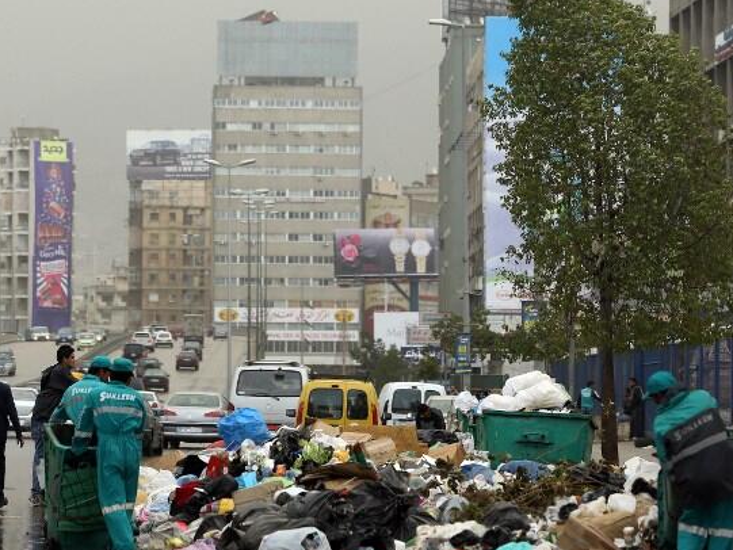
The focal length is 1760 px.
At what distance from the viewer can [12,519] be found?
18029mm

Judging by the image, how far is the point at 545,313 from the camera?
25.6 meters

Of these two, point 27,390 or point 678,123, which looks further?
point 27,390

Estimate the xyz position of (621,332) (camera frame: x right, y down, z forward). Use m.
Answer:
(3.58, 0.81, 24.73)

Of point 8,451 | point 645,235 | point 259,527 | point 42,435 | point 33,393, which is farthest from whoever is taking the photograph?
point 33,393

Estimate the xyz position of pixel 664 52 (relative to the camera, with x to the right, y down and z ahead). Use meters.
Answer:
(4.27, -3.20, 25.28)

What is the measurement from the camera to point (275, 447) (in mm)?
20444

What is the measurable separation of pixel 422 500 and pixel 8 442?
2957 cm

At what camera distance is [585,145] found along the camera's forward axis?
24631 millimetres

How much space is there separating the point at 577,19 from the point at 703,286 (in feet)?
13.9

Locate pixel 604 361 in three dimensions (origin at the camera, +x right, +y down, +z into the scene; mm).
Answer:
(3405, 1228, 25123)

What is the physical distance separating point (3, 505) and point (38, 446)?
0.76 metres

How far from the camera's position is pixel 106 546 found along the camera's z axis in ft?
47.3

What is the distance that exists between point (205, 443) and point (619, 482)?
24.6 meters

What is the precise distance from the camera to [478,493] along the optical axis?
15.5 metres

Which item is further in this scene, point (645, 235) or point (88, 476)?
point (645, 235)

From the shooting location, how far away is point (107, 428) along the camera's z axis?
13353mm

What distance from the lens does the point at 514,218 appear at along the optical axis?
25739 millimetres

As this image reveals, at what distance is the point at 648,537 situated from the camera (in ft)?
41.2

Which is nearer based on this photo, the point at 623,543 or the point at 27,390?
the point at 623,543

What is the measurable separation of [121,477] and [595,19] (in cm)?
1382

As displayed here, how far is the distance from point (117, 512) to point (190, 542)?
137 cm

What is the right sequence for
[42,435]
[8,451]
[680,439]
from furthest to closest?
[8,451]
[42,435]
[680,439]
